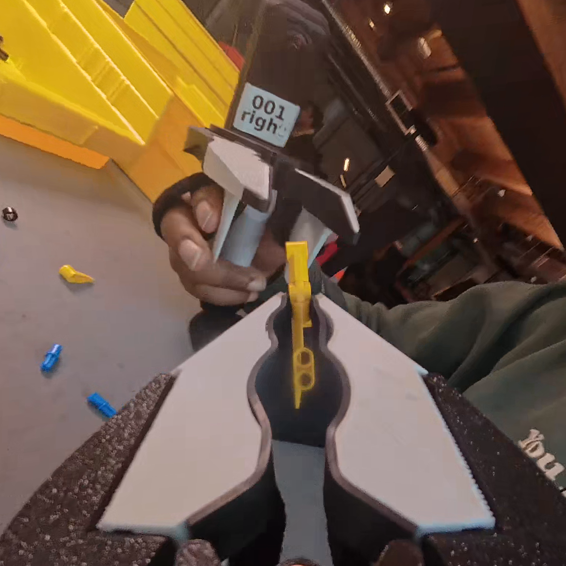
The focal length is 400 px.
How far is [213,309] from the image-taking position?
0.347 m

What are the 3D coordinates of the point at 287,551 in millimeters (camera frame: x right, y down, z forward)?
(3, 161, 216)

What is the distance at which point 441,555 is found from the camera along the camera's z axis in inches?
2.10

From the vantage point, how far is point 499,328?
35.3 cm

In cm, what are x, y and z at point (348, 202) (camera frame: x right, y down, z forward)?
(3.1, -3.6, 19.2)

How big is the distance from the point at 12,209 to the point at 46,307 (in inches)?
2.86

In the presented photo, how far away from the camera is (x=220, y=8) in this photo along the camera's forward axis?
490.3 cm

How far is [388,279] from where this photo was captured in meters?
3.956

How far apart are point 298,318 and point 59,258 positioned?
0.195m

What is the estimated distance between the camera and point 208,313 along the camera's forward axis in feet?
1.109

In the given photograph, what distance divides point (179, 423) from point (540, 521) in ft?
0.223

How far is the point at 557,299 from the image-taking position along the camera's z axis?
1.161ft

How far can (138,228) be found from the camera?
39.1 centimetres

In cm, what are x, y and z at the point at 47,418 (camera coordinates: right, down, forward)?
(-10.3, 6.1, 17.4)

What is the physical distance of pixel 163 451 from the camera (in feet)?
0.242

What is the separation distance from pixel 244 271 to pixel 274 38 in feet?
0.464
